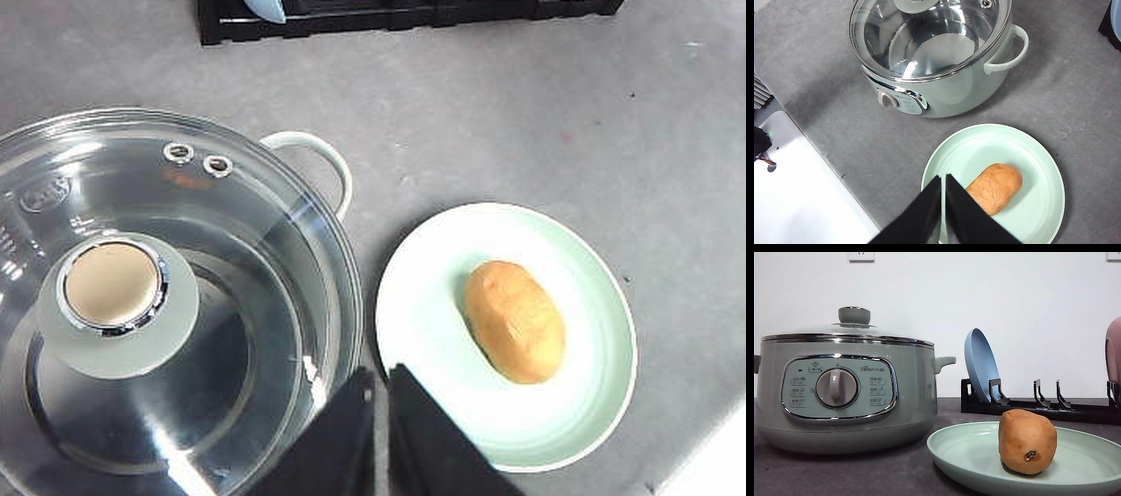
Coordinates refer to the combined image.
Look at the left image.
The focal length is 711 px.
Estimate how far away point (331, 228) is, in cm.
41.5
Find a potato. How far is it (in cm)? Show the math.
Location: (512, 322)
Opposite edges: (477, 265), (552, 378)
Span in the image = √((552 − 477)² + (378 − 265)²) = 136 px
Actual span ≈ 9.7 cm
Depth = focal length × actual span / span in the image = 711 × 9.7 / 136 = 50.7 cm
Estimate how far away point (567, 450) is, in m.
0.516
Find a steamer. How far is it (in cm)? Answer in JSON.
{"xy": [104, 343], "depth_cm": 32.5}
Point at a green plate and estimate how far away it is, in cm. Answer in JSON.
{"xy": [418, 308], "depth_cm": 55.1}
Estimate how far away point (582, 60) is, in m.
0.695
